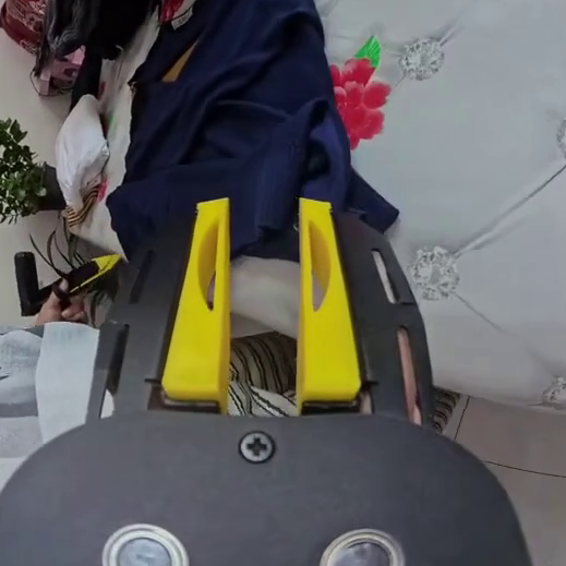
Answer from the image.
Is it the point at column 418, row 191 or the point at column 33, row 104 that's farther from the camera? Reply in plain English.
The point at column 33, row 104, it's more distant.
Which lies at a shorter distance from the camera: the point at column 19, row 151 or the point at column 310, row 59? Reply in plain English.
The point at column 310, row 59.
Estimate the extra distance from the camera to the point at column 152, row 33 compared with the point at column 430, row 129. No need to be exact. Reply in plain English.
By about 36 cm.
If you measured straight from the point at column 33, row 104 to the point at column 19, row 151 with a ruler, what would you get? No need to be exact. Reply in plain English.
The distance is about 61 cm.
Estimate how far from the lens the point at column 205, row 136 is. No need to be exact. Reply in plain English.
It's roughly 34 cm from the lens.
